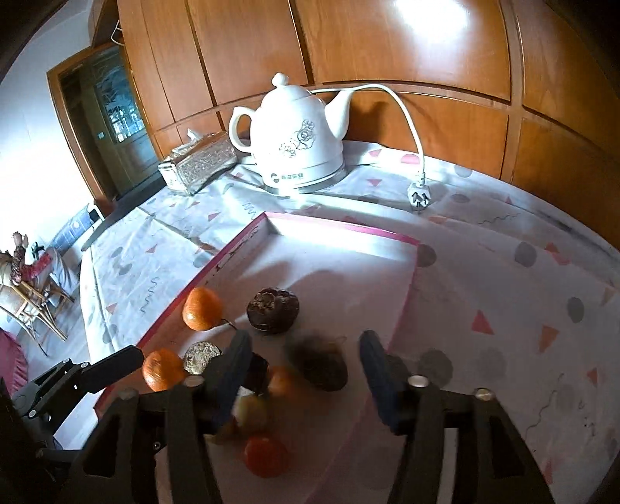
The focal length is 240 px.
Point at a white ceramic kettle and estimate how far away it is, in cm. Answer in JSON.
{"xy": [300, 140], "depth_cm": 30.5}
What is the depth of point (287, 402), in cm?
14.0
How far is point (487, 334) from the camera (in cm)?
15.5
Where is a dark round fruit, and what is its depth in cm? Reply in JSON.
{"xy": [273, 310], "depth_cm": 18.2}
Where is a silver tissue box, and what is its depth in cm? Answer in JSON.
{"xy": [198, 163], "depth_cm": 46.6}
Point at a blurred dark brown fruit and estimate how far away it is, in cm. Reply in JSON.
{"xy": [320, 363], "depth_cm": 15.1}
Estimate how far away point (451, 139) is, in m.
0.30
